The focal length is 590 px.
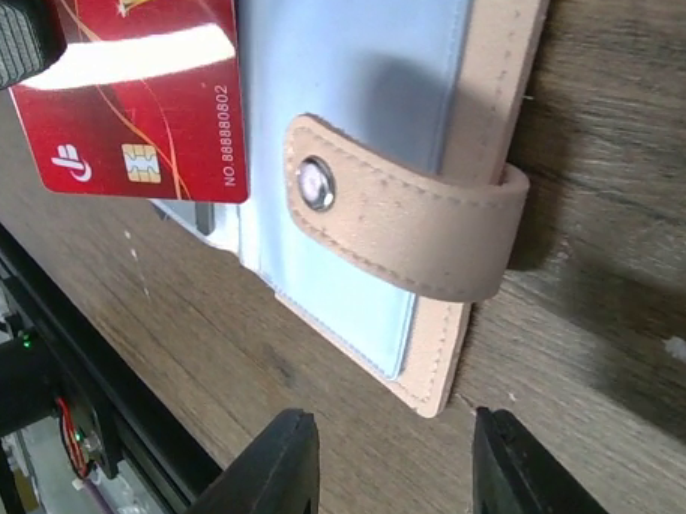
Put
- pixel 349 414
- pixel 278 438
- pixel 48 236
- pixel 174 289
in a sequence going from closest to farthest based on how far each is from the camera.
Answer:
1. pixel 278 438
2. pixel 349 414
3. pixel 174 289
4. pixel 48 236

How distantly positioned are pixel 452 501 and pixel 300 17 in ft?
0.382

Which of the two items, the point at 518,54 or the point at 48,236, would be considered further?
the point at 48,236

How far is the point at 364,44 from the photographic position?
107mm

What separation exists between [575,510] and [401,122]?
2.75 inches

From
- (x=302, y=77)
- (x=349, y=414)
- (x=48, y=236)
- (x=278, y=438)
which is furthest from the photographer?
(x=48, y=236)

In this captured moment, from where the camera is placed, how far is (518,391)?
11.5 cm

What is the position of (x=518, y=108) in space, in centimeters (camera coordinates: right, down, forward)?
(2.9, -2.4, 9.3)

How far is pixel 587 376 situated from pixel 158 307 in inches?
7.85

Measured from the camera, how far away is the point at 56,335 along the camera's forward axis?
0.427 m

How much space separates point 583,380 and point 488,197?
40 mm

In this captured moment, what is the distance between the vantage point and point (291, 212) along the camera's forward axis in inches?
4.38

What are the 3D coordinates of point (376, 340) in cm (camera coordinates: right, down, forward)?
(0.8, 1.9, 13.6)

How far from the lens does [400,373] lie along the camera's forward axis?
0.443 ft

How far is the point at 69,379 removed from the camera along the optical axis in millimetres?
404

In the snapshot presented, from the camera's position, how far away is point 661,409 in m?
0.092

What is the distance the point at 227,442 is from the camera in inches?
9.80

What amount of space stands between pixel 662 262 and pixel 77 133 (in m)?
0.132

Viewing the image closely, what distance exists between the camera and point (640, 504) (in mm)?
101

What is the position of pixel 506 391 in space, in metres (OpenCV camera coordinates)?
(0.033, 0.027, 0.117)

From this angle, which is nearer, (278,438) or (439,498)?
(278,438)

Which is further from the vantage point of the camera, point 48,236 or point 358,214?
point 48,236

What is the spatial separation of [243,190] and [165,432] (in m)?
0.218
